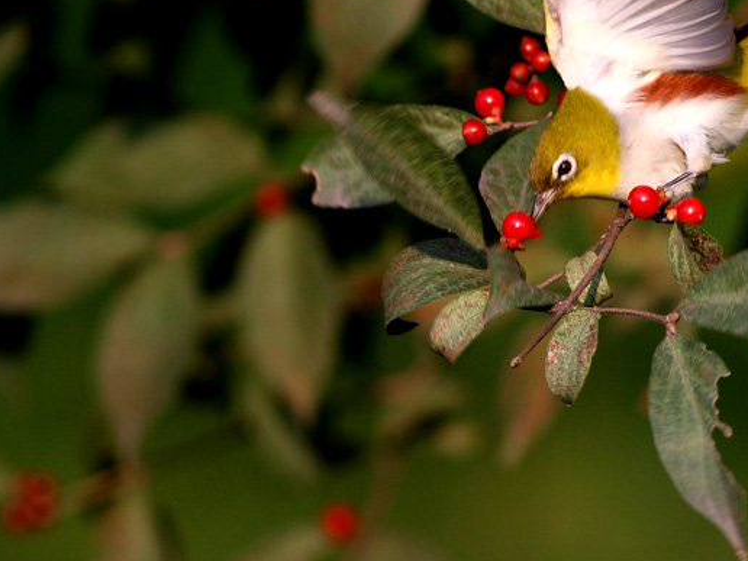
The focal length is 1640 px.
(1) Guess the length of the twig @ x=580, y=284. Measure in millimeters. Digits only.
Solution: 35
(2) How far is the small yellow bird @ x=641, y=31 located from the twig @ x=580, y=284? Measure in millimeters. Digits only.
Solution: 63
